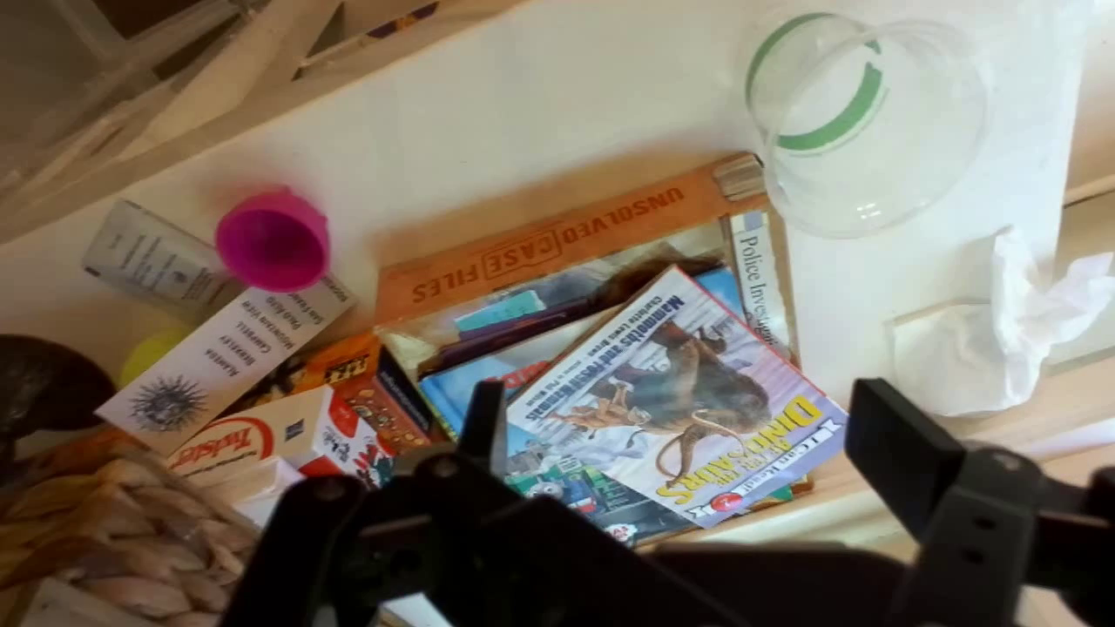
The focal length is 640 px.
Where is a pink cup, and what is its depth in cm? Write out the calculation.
Position in the image: (273, 240)
Edges: (226, 268), (326, 218)
Span in pixels = √((326 - 226)² + (268 - 218)²) = 112 px
True span ≈ 6.1 cm
Distance from the camera = focal length · true span / span in pixels = 640 · 6.1 / 112 = 34.9 cm
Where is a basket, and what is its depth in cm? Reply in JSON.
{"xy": [131, 545], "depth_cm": 30.1}
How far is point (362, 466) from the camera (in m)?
0.408
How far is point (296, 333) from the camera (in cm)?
41.3
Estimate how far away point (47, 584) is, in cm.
26.3
